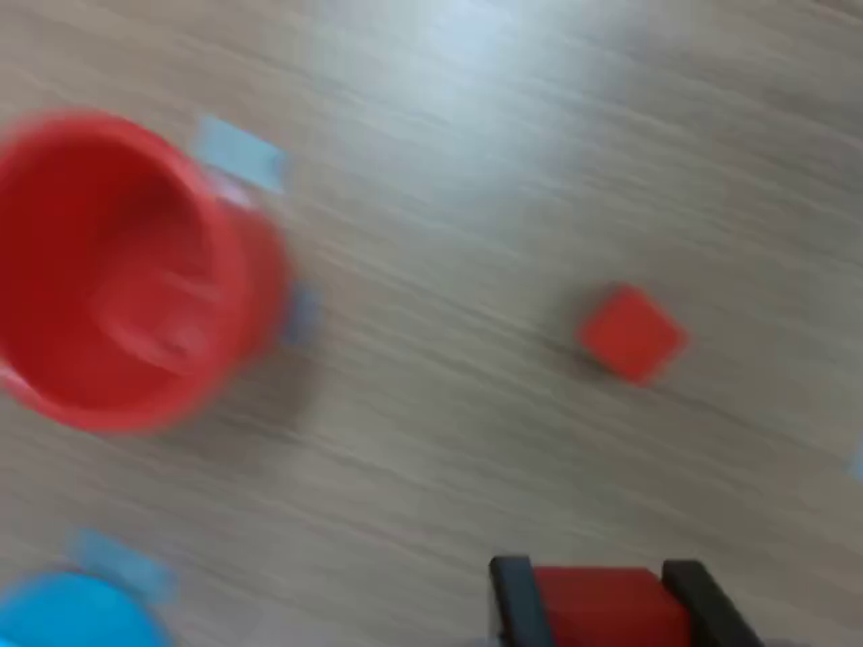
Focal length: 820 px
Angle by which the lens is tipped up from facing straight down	11 degrees
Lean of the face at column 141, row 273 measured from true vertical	82 degrees
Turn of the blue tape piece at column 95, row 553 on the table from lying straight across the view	22 degrees
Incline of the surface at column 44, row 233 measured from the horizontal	85 degrees
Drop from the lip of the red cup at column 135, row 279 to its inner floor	6.9 cm
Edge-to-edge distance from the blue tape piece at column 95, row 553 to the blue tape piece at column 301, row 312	10.8 cm
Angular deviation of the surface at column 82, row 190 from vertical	5 degrees
